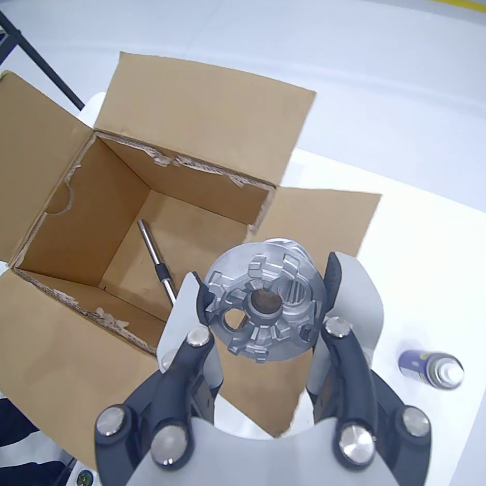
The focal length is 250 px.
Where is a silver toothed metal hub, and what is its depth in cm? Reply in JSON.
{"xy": [264, 306], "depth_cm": 13.2}
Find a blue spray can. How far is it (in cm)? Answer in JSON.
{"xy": [431, 369], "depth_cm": 29.2}
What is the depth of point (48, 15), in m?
1.712
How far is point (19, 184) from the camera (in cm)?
31.8
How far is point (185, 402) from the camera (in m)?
0.071
